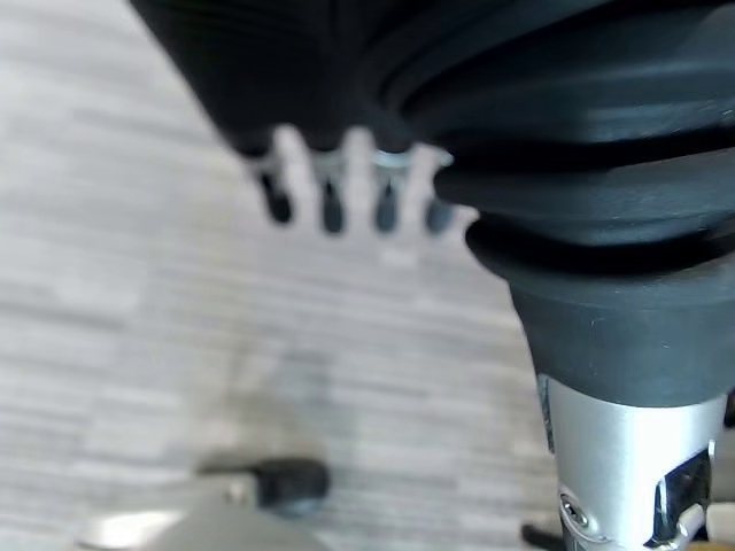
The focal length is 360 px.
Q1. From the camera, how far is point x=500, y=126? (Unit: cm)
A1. 6.9

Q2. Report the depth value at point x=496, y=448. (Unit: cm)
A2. 52.8

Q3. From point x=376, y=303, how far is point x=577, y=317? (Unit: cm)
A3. 49.0

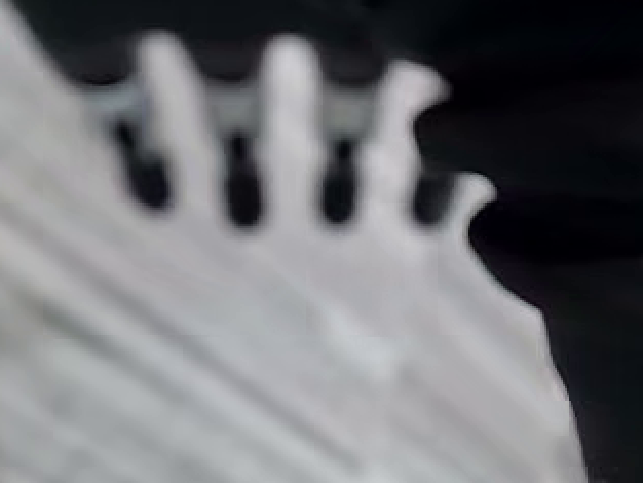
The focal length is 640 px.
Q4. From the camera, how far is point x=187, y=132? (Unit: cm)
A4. 36.2

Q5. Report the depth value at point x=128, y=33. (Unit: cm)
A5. 10.7

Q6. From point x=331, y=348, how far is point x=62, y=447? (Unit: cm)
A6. 15.3

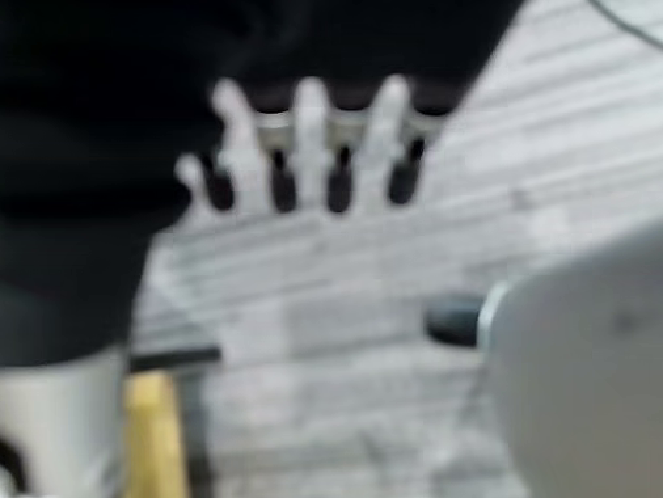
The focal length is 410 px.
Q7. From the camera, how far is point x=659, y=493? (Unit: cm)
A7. 14.4

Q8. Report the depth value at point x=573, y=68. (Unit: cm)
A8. 56.2

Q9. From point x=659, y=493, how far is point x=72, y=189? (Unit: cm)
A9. 19.9

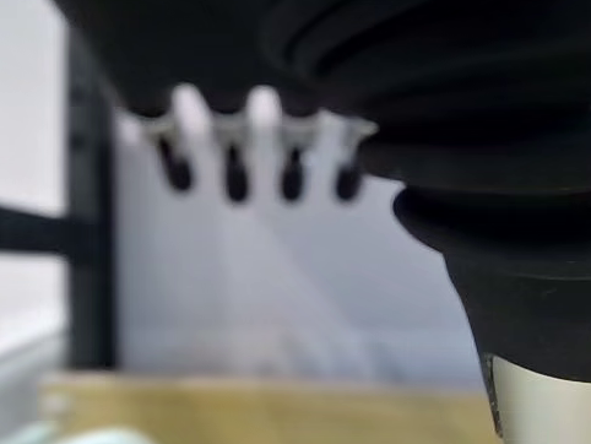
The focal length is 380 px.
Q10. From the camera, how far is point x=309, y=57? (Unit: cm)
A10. 7.3

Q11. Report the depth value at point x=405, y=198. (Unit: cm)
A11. 8.7

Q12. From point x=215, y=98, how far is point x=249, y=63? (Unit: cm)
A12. 1.6

